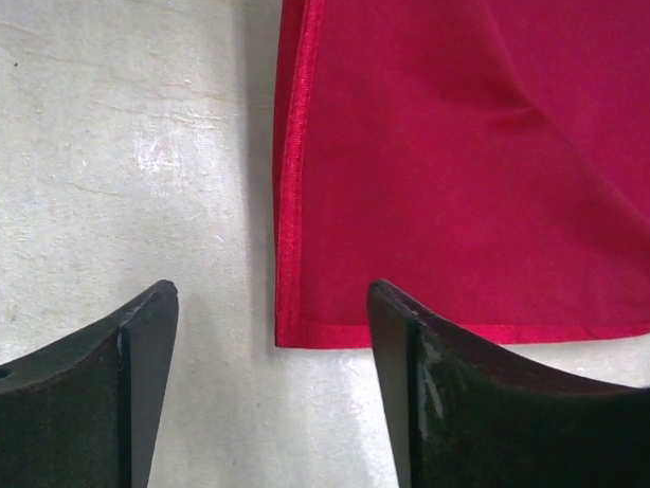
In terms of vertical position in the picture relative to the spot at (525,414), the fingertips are further up.
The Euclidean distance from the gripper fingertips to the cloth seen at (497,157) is 0.130m.
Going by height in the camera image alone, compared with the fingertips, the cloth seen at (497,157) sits higher.
